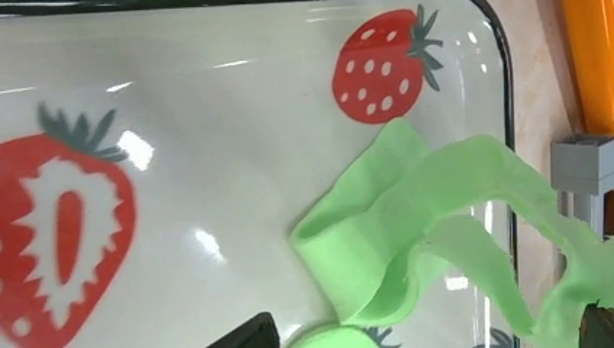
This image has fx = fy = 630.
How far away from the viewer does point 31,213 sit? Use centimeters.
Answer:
18.4 centimeters.
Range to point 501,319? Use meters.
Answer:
0.323 meters.
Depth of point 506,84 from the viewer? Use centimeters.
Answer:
29.4 centimeters.
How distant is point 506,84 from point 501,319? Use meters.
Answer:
0.126 meters.
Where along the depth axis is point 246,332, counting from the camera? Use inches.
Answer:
5.1 inches.
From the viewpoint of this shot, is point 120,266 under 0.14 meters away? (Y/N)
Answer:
N.
